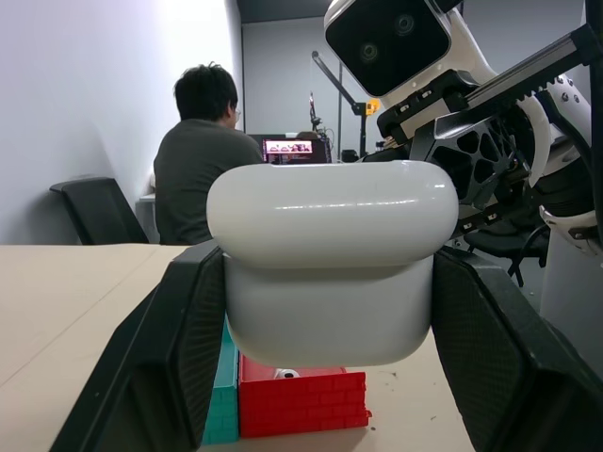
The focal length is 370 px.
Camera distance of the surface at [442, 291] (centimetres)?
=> 9 cm.
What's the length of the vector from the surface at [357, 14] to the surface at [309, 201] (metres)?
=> The distance is about 0.11 m.
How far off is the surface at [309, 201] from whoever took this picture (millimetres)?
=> About 78 mm from the camera.
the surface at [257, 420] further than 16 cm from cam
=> yes
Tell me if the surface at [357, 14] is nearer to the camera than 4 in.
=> no
